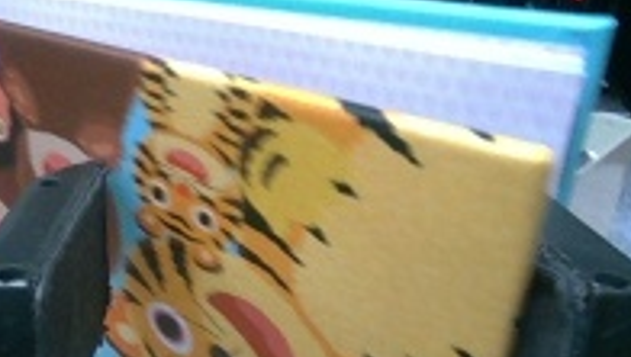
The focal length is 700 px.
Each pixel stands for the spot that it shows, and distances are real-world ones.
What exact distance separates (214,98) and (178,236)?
21 millimetres

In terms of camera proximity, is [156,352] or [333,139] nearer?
[333,139]

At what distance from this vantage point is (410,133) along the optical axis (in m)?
0.066

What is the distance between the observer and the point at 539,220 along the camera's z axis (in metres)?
0.065

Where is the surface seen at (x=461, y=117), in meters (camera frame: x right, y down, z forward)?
(0.015, -0.006, 0.078)

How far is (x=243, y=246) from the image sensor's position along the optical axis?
8.2cm

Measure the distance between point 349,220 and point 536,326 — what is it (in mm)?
25

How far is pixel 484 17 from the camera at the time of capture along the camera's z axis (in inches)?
3.78

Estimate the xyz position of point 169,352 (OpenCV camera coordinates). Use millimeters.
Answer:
(-21, 25, 100)

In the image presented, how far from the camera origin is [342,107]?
0.069 metres

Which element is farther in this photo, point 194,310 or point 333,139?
point 194,310

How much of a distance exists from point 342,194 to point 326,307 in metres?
0.015

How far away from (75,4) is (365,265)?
0.053 meters

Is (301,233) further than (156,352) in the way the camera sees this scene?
No

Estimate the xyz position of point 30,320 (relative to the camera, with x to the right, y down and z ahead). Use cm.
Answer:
(-2.8, 1.4, 6.6)

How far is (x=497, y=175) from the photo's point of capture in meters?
0.064

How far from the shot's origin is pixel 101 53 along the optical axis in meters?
0.082

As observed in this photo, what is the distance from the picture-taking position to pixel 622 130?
26.1cm

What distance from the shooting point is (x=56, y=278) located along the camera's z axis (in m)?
0.070
